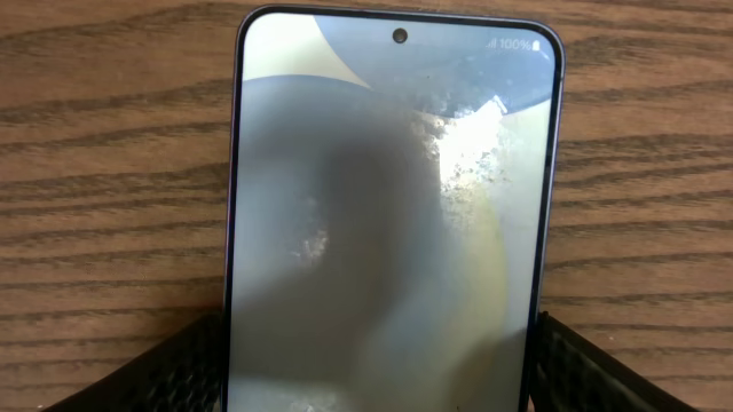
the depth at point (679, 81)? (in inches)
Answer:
approximately 3.6 inches
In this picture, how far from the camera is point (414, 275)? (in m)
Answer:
approximately 0.090 meters
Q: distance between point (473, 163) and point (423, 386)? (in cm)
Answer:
approximately 5.6 centimeters
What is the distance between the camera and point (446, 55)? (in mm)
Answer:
approximately 86 millimeters
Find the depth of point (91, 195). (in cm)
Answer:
approximately 9.5 centimeters
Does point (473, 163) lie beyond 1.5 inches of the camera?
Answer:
yes
